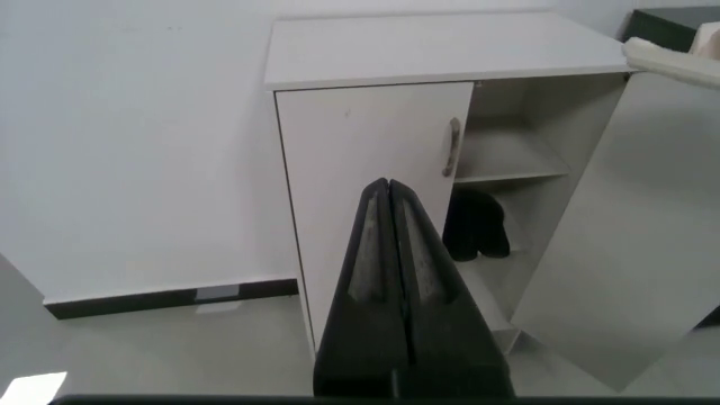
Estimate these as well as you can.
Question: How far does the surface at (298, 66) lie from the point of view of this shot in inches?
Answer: 19.3 inches, roughly.

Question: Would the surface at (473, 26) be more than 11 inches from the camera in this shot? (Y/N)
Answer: Y.

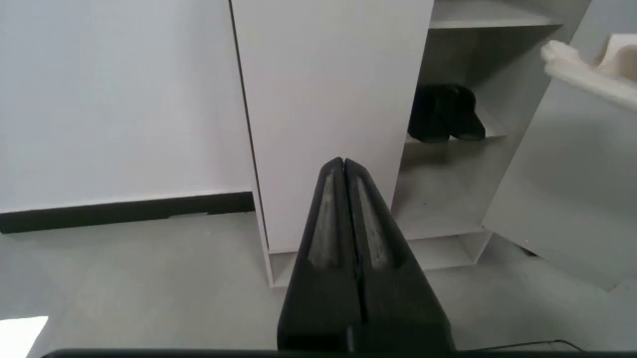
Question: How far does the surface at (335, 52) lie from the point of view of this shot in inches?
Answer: 18.8 inches, roughly.

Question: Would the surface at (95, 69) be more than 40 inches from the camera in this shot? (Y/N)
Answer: N.

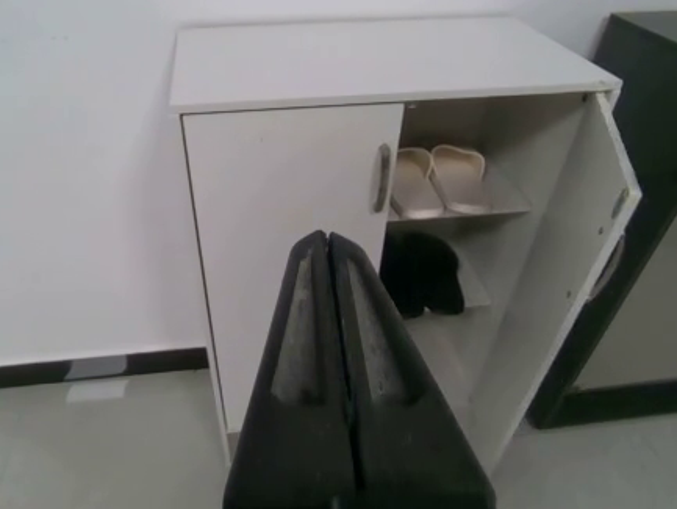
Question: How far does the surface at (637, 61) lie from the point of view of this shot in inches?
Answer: 33.5 inches, roughly.

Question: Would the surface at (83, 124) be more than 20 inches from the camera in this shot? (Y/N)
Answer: Y.

